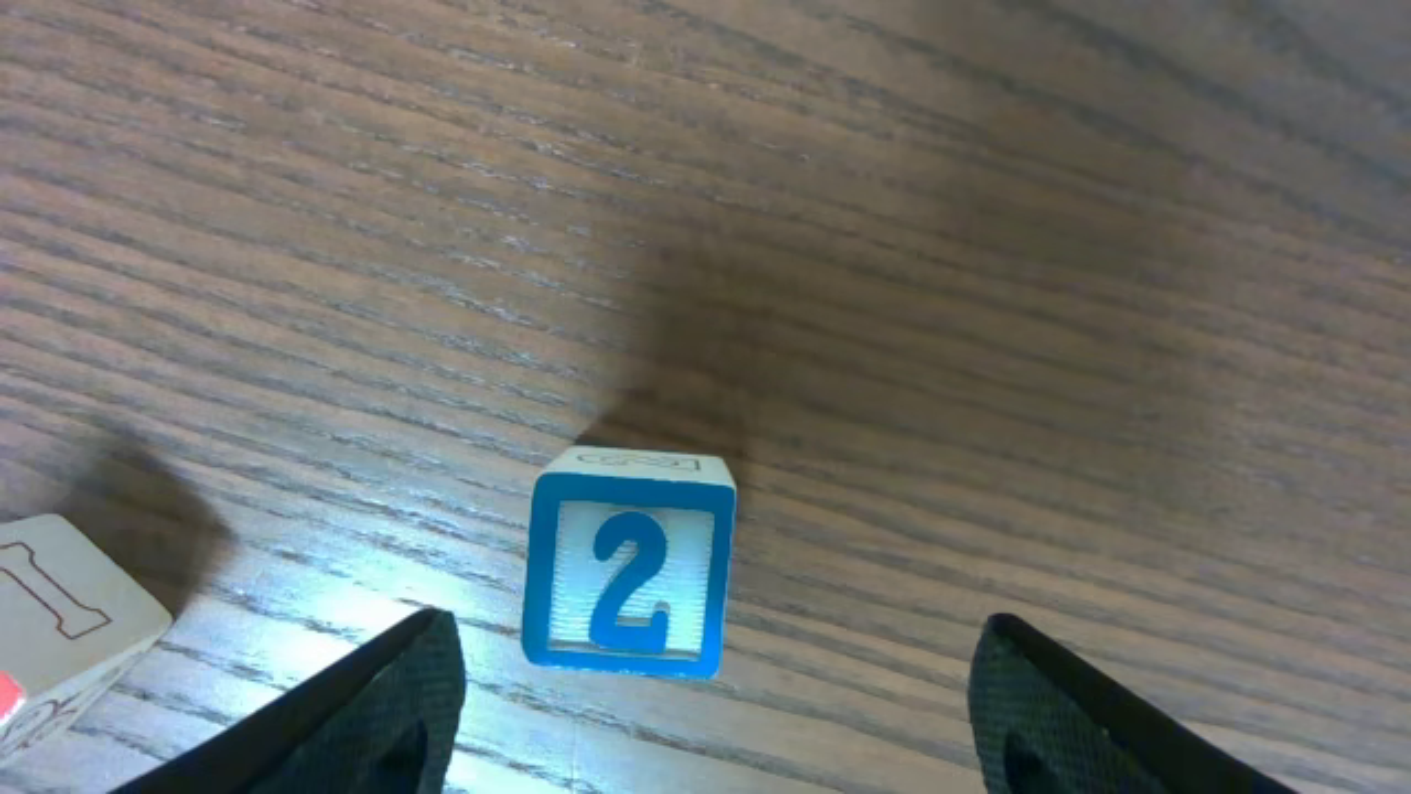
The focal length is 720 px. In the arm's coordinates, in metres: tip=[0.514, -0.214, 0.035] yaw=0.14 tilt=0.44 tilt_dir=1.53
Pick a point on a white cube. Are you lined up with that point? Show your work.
White cube: at (80, 616)
Where the gripper would land: (699, 627)
Error right in the picture ≈ -0.099 m
Error up in the picture ≈ -0.003 m
Picture right, in the arm's axes = (cos(yaw), sin(yaw)) = (cos(0.14), sin(0.14)) = (0.990, 0.140)
Picture up, in the arm's axes = (-sin(yaw), cos(yaw)) = (-0.140, 0.990)
Move = error right * picture right + error up * picture up = -0.099 * (0.990, 0.140) + (-0.003) * (-0.140, 0.990) = (-0.098, -0.017) m
New position = tip + move = (0.514, -0.214) + (-0.098, -0.017) = (0.416, -0.231) m
Length of the move = sqrt((-0.098)^2 + (-0.017)^2) = 0.099 m
Lined up (within 0.02 m)? 0.099 >= 0.02, so no
